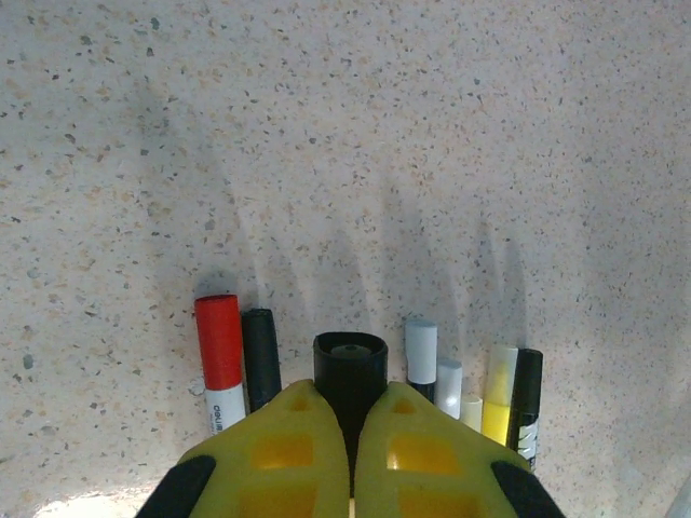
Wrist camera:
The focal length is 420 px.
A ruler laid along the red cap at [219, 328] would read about 1.5 inches.
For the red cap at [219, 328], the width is 0.7 inches.
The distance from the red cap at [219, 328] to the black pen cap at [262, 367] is 1.1 inches.
